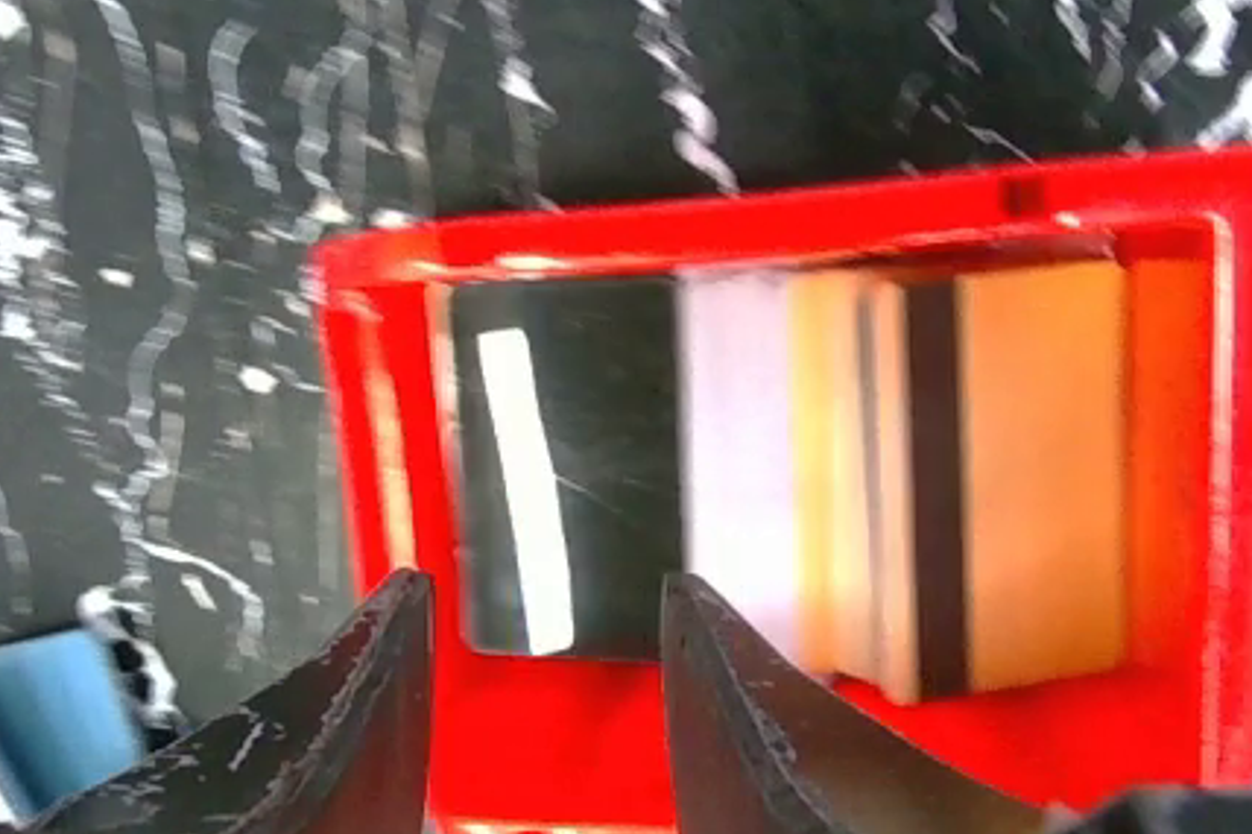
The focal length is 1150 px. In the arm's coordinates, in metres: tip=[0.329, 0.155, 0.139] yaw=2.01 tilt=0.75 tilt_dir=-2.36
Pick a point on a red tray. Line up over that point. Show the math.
Red tray: at (548, 774)
Where the gripper would land: (700, 468)
Error right in the image ≈ -0.024 m
Error up in the image ≈ -0.057 m
Image right, in the arm's axes = (cos(yaw), sin(yaw)) = (cos(2.01), sin(2.01)) = (-0.425, 0.905)
Image up, in the arm's axes = (-sin(yaw), cos(yaw)) = (-0.905, -0.425)
Move = error right × image right + error up × image up = -0.024 × (-0.425, 0.905) + (-0.057) × (-0.905, -0.425) = (0.062, 0.003) m
Target = tip + move = (0.329, 0.155) + (0.062, 0.003) = (0.391, 0.158) m
Length of the move = √(0.062² + 0.003²) = 0.062 m
Lined up before the move (within 0.02 m)? 0.062 ≥ 0.02, so no
